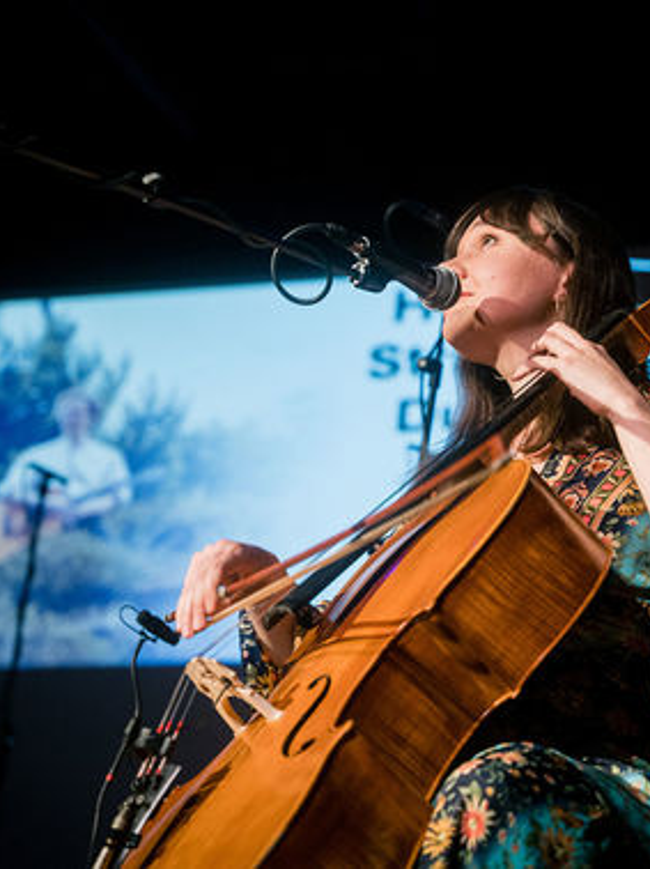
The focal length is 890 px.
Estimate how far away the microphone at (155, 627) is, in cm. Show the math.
Opposite edges: (138, 611), (176, 646)
Real size across the view ≈ 8.4 cm
Apparent size = √((176 − 138)² + (646 − 611)²) = 52 px
Depth = focal length × real size ÷ apparent size = 890 × 8.4 ÷ 52 = 143.8 cm
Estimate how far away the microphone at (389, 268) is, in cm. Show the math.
Opposite edges: (327, 235), (461, 288)
Real size across the view ≈ 23.5 cm
Apparent size = √((461 − 327)² + (288 − 235)²) = 144 px
Depth = focal length × real size ÷ apparent size = 890 × 23.5 ÷ 144 = 145.2 cm
